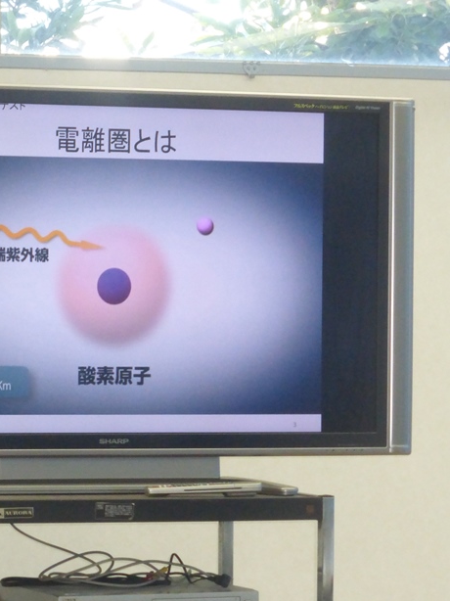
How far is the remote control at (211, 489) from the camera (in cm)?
546.0
